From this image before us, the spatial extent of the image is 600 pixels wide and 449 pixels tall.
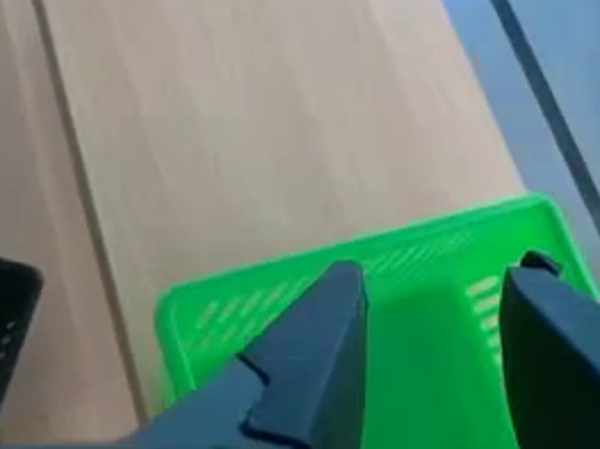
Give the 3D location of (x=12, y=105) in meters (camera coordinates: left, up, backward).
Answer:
(0.155, 0.065, -0.413)

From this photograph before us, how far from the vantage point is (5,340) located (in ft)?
1.09

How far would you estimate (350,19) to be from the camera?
1.116 ft

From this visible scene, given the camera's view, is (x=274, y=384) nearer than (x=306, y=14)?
Yes

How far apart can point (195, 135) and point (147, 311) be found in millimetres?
70

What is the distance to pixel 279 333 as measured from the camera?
0.08m

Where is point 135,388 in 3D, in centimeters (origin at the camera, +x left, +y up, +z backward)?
(5.1, -5.1, -24.4)

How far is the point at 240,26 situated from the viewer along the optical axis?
0.31 m

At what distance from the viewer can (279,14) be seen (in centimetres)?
32.2

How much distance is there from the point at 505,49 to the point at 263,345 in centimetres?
199.5

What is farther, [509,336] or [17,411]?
[17,411]

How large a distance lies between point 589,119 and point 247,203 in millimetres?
1906

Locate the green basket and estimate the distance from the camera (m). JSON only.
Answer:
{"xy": [398, 349], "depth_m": 0.283}

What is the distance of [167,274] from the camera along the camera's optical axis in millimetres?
256

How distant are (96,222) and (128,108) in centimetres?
4.5

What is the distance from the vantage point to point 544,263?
0.27 m

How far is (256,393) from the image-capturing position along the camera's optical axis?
0.224 ft

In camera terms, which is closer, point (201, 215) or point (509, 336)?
point (509, 336)
